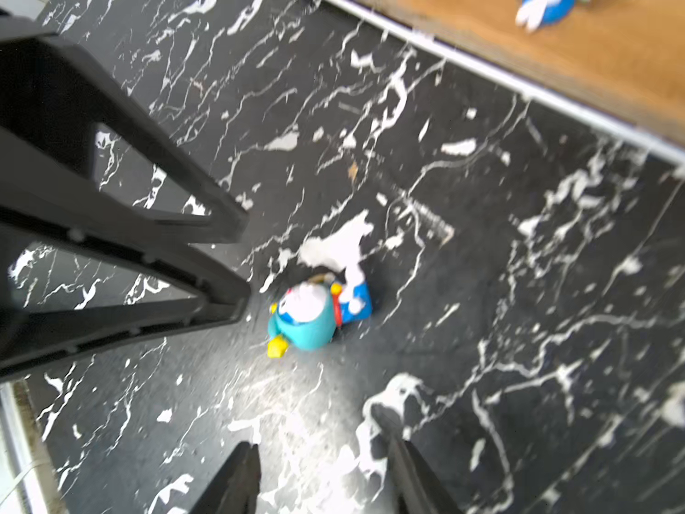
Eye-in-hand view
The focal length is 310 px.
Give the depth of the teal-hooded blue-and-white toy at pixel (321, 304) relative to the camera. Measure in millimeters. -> 135 millimeters
